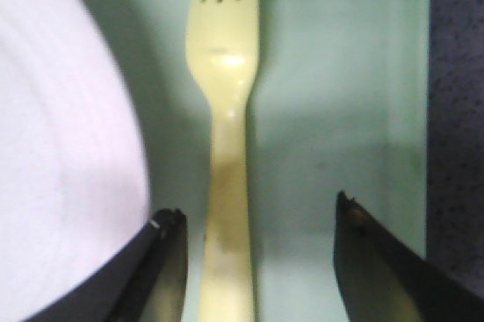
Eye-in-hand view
**If the fork at 222,25 were picked up and set down at the plate at 61,201, which way would it have moved across the image: left or right?
1) left
2) right**
1

**Would a 80 mm advance of the gripper push its fingertips past the spot where they're even with the plate at 61,201?
1) No
2) Yes**
2

**In the picture, does the path from the fork at 222,25 to the plate at 61,201 go down or up?
1) up
2) down**
2

